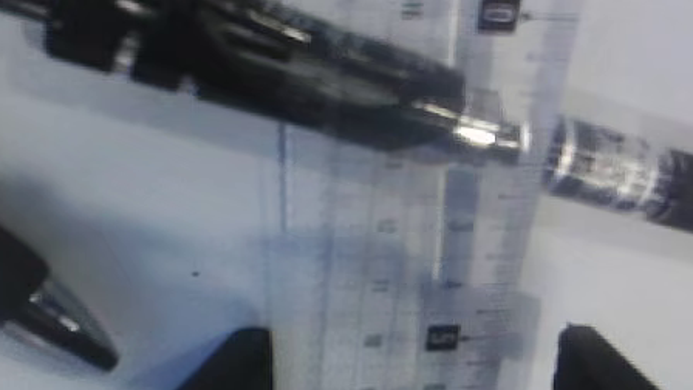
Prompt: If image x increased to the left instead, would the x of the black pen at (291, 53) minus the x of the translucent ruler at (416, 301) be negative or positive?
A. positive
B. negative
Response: A

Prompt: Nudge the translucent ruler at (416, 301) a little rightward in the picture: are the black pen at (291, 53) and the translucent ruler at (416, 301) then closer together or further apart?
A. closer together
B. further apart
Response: B

